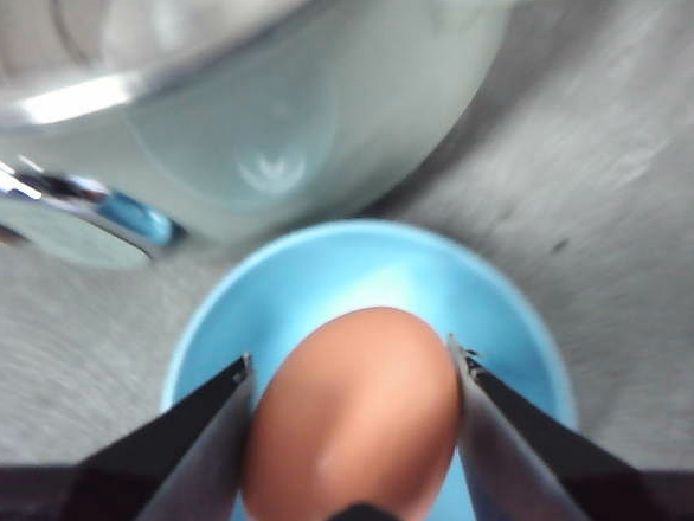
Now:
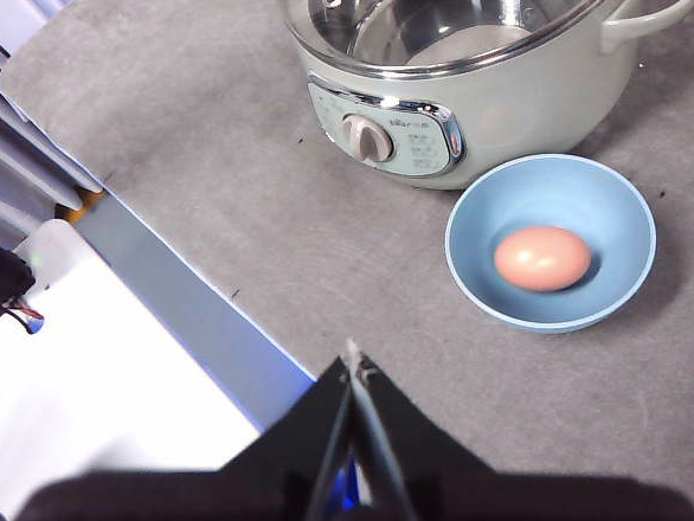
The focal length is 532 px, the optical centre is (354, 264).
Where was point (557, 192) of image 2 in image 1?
[381, 277]
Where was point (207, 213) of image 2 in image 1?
out of view
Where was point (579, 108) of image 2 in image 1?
[409, 124]
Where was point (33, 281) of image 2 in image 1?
out of view
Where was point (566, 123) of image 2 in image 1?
[386, 153]
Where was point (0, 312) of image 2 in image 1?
out of view
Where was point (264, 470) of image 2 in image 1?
on the gripper
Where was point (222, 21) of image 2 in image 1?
out of view
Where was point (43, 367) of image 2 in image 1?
out of view
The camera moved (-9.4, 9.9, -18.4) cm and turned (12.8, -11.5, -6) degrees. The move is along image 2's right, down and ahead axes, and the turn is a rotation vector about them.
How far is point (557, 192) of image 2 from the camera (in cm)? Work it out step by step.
Match in image 1: (381, 277)
Lens distortion: small
Corrected for the turn = (381, 277) rotated by (-12.8, 11.5, 6) degrees = (485, 410)
Parallax in y = 410 - 192 = 218 px
Pixels from centre = 410 - 264 = 146 px
Depth = (focal length · move down - pixels from centre · move ahead) / parallax = (532 · 9.9 - 146 · (-18.4)) / 218 = (5266.8 - (-2686.4)) / 218 = 7953.2 / 218 = 36.5 cm
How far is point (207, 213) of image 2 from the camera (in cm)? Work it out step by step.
Match in image 1: out of view, so can't triangulate
Estimated depth ≈ 49.1 cm
